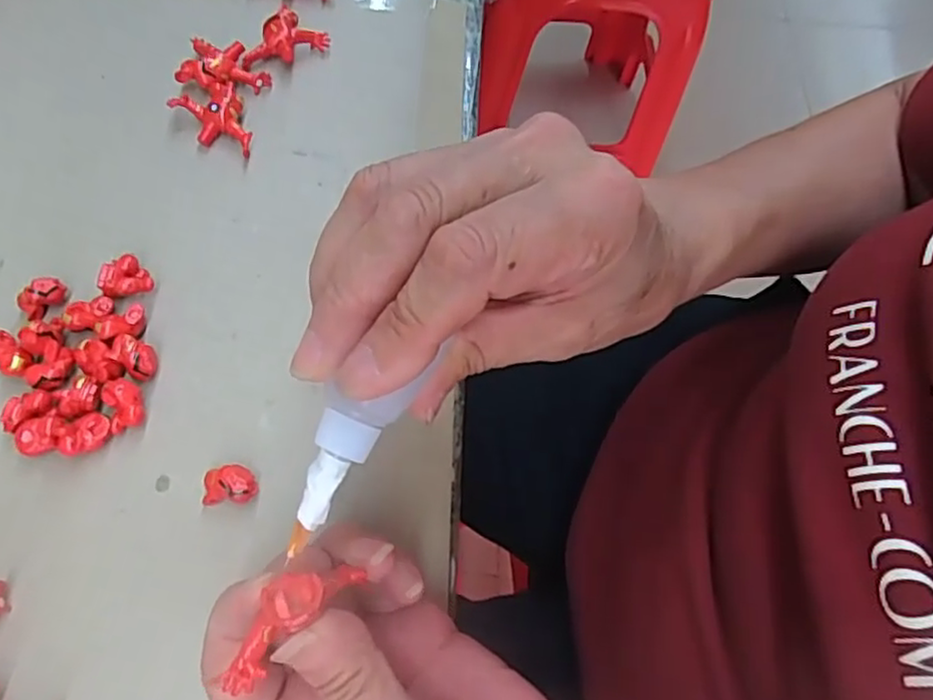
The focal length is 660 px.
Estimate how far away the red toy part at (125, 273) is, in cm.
29.5
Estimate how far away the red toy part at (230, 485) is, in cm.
25.9
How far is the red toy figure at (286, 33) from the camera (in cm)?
36.1
